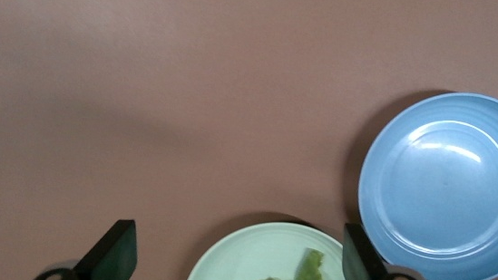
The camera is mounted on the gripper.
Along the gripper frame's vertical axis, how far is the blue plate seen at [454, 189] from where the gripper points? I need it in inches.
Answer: 1.6 down
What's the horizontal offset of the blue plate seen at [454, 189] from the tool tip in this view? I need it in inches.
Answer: 8.3 to the right
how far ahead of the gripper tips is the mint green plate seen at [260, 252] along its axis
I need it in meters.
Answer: 0.196
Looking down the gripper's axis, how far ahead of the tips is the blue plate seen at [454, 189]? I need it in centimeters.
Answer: 19.8
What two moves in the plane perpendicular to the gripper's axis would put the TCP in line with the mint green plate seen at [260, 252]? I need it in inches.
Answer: 0.3 to the right, 4.3 down
